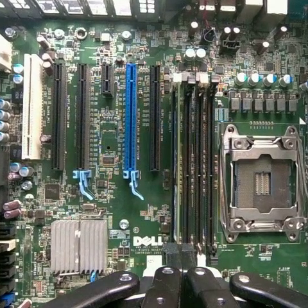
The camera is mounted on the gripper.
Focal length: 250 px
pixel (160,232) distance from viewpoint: 21.9 cm
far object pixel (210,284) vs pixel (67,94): pixel (67,94)
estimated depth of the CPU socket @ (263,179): 22.0 cm
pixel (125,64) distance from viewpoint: 22.6 cm
